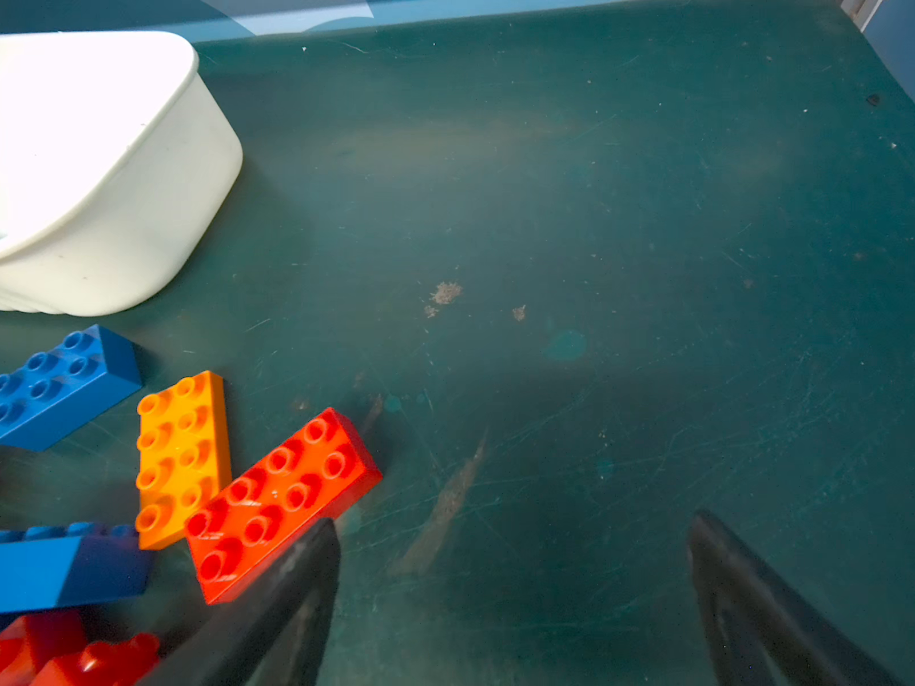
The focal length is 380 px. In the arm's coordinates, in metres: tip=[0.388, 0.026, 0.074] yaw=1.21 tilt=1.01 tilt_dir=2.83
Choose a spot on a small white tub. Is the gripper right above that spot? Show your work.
Small white tub: at (130, 210)
Where the gripper would land: (512, 543)
Error right in the picture ≈ -0.181 m
Error up in the picture ≈ 0.132 m
Picture right, in the arm's axes = (cos(yaw), sin(yaw)) = (cos(1.21), sin(1.21)) = (0.353, 0.936)
Picture up, in the arm's axes = (-sin(yaw), cos(yaw)) = (-0.936, 0.353)
Move = error right × picture right + error up × picture up = -0.181 × (0.353, 0.936) + 0.132 × (-0.936, 0.353) = (-0.187, -0.123) m
Target = tip + move = (0.388, 0.026) + (-0.187, -0.123) = (0.201, -0.097) m
Distance to move = √((-0.187)² + (-0.123)²) = 0.224 m
Lined up (within 0.02 m)? 0.224 ≥ 0.02, so no
